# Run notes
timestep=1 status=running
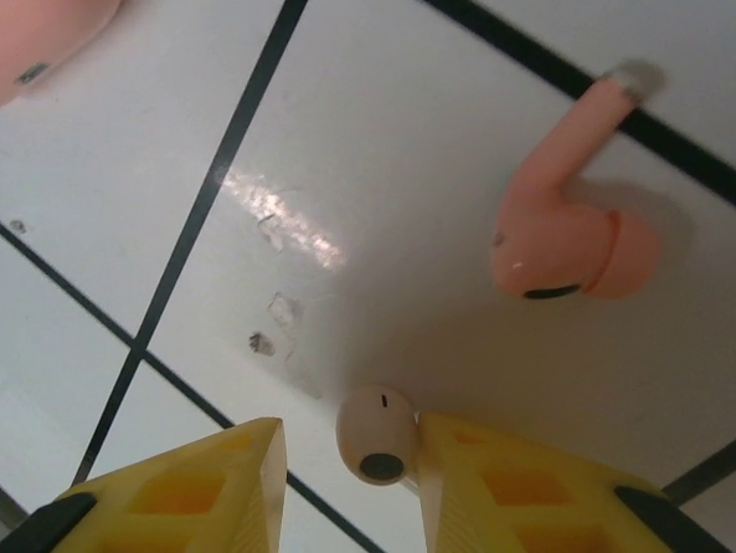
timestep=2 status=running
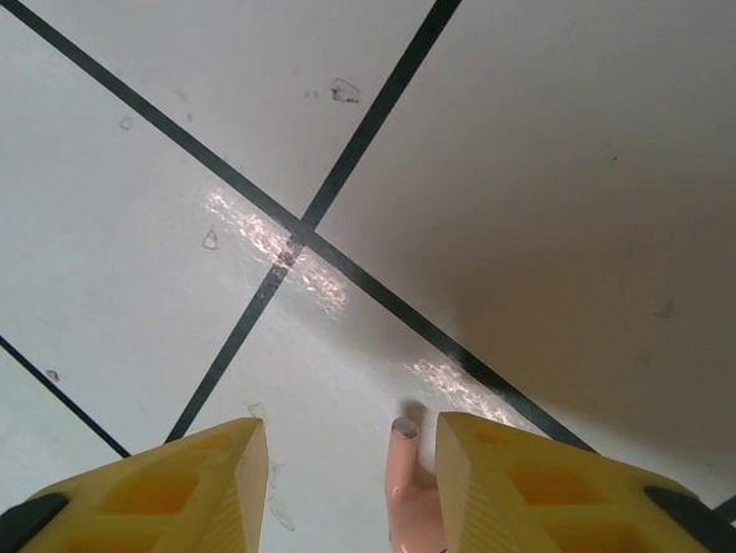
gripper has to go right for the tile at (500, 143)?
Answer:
yep
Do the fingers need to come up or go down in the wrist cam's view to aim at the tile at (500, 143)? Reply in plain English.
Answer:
For the jaws to point directly at the tile at (500, 143), the camera frame direction is up.
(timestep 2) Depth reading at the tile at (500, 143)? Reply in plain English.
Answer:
The tile at (500, 143) sits 0.089 m from the camera.
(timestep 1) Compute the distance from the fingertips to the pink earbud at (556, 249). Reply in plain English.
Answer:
The straight-line distance between the gripper tips and the pink earbud at (556, 249) is 0.053 m.
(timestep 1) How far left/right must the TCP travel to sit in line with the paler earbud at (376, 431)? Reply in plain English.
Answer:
Taken left-right from the claw, the paler earbud at (376, 431) is located 0.005 m to the right.
